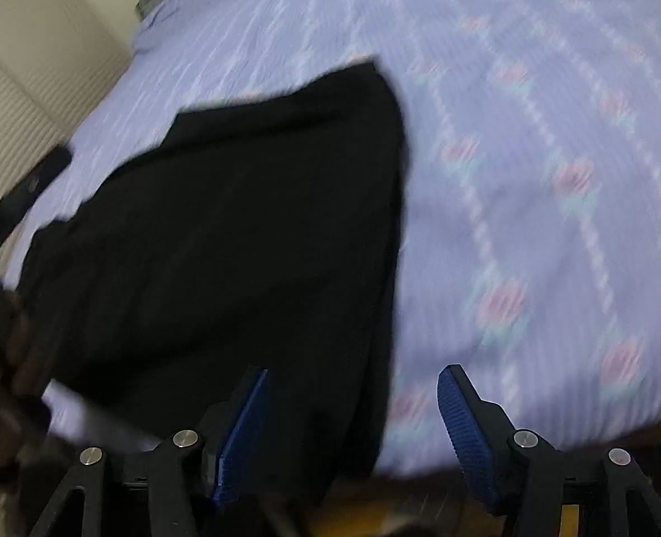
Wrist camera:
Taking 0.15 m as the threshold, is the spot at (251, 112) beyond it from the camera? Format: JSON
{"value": true}
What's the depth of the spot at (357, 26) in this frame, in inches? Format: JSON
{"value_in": 10.3}
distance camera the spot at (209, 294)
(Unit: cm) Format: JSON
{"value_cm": 18.5}
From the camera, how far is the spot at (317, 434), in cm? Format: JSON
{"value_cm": 13.2}
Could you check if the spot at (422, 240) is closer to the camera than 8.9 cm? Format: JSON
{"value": false}
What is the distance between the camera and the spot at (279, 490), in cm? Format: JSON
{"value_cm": 12.6}
